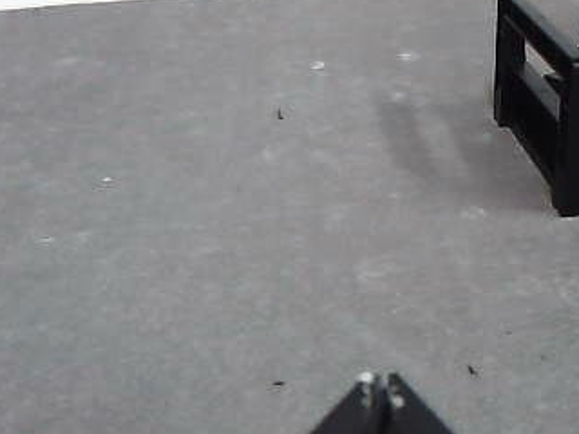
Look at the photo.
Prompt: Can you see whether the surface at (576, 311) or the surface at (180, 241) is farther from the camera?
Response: the surface at (180, 241)

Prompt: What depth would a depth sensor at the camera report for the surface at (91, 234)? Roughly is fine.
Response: approx. 0.41 m

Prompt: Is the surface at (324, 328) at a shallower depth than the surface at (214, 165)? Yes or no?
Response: yes

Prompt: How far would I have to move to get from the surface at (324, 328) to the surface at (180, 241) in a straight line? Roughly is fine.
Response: approx. 0.10 m

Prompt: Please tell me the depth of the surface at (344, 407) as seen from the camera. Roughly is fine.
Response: approx. 0.12 m

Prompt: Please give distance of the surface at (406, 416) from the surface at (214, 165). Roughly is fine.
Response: approx. 0.35 m

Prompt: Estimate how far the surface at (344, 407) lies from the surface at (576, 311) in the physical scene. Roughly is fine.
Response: approx. 0.23 m

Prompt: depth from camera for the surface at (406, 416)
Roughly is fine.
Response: approx. 0.11 m

